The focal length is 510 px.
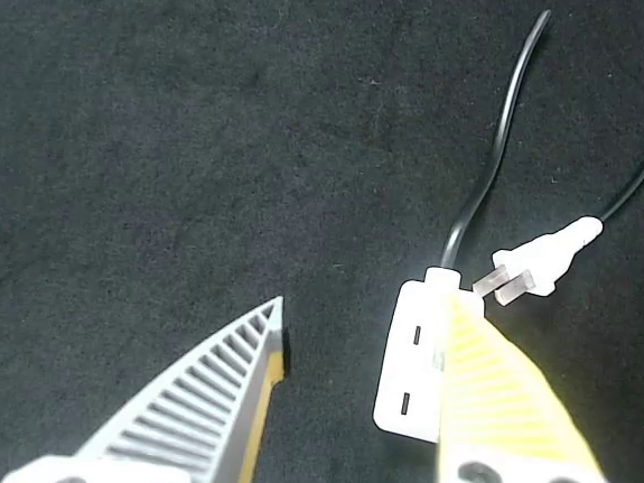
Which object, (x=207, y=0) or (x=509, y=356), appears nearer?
(x=509, y=356)

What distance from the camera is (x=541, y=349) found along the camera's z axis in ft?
0.591

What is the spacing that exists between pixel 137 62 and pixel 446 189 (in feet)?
0.473

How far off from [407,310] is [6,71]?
20.2 centimetres

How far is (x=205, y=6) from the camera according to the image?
0.761ft

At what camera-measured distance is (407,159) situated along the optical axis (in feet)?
0.670

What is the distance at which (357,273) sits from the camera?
0.622 feet

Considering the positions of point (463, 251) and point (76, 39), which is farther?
point (76, 39)

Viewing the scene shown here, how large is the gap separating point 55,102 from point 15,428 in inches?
5.16

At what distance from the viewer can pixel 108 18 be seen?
9.08 inches

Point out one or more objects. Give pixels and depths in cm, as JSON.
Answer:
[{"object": "white two-prong plug", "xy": [544, 257], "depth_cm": 17.6}]

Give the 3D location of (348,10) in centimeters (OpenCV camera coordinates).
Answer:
(1.2, -10.4, 22.9)

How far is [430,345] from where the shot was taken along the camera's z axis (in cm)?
16.1

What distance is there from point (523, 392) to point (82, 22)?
0.237 m

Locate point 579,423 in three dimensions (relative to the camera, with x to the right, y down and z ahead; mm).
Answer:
(85, 60, 172)

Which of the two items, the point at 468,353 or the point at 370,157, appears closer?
the point at 468,353

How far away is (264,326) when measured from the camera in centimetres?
12.0

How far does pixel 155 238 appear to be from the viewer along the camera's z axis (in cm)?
19.6
